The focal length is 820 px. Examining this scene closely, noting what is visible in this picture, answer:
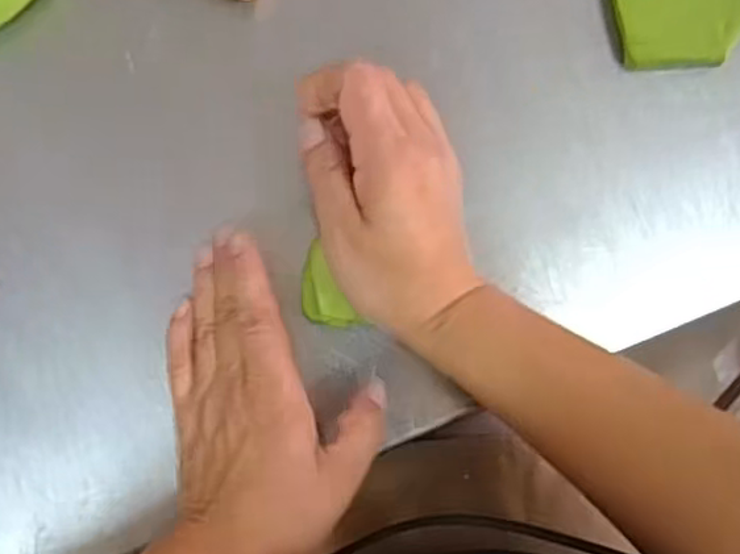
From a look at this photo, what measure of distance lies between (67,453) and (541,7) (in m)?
0.345

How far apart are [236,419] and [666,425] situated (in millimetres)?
192

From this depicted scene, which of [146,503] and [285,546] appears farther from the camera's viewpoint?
[146,503]

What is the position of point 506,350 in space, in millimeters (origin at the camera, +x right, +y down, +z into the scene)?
(60, 34, 359)

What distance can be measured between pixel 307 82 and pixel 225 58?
82 mm

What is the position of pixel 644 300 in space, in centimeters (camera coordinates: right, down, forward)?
(14.9, 1.4, 44.3)

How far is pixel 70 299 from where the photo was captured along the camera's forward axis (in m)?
0.435

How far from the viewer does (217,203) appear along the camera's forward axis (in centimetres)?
44.2

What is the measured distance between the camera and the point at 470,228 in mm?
442

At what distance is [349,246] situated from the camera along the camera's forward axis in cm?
37.3

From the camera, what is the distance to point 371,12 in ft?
1.512

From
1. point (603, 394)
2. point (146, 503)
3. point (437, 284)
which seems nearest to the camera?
point (603, 394)

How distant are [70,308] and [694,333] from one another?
1.135m

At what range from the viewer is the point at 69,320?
1.424ft

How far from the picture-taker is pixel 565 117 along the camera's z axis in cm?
45.2

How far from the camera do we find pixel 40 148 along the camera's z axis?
0.442 metres

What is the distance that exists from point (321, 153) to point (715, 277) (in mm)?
229

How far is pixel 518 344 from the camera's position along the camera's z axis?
1.181 feet

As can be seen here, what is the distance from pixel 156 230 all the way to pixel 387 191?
140 millimetres

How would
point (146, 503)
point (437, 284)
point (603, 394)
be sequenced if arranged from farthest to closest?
point (146, 503) > point (437, 284) > point (603, 394)

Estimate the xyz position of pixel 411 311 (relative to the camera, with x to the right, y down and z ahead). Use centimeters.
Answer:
(1.9, 1.7, 37.3)

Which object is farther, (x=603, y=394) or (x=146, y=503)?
(x=146, y=503)
